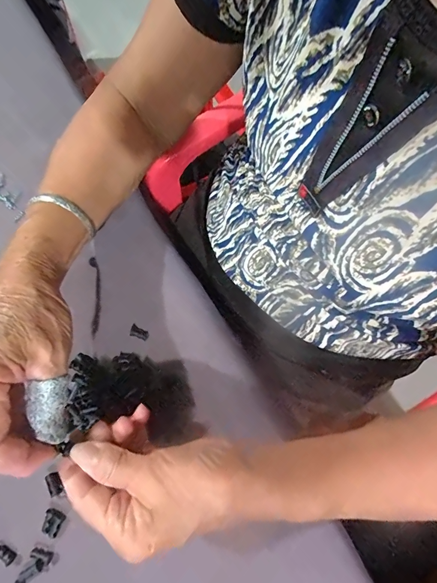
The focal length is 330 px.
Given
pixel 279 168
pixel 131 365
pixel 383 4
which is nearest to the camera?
pixel 383 4

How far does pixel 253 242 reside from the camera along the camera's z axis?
32.0 cm

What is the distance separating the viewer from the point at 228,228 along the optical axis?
34.5 centimetres

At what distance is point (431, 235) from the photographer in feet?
0.633

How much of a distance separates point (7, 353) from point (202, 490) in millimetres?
138

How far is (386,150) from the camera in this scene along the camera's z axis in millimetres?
192

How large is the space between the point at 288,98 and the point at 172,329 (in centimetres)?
21.2

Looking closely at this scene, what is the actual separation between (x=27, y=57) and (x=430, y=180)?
3.576 ft

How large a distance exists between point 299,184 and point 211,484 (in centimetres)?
21.8

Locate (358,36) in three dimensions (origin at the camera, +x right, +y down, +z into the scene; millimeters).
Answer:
(77, -140, 181)

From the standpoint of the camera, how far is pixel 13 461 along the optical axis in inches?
7.32

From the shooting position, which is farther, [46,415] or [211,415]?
[211,415]

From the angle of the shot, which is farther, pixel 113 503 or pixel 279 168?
pixel 279 168

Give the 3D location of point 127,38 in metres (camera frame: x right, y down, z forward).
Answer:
(-0.471, -1.309, 1.705)

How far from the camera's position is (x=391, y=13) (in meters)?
0.164

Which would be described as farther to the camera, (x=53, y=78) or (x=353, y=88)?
(x=53, y=78)

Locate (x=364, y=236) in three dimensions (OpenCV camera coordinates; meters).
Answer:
(0.099, -0.037, 0.223)

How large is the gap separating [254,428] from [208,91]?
0.316 m

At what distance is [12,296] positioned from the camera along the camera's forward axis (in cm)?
21.0

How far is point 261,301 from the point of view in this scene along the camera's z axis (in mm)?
325

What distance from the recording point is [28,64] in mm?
881

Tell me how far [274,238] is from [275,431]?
0.168m

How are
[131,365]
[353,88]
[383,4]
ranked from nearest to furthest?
[383,4], [353,88], [131,365]
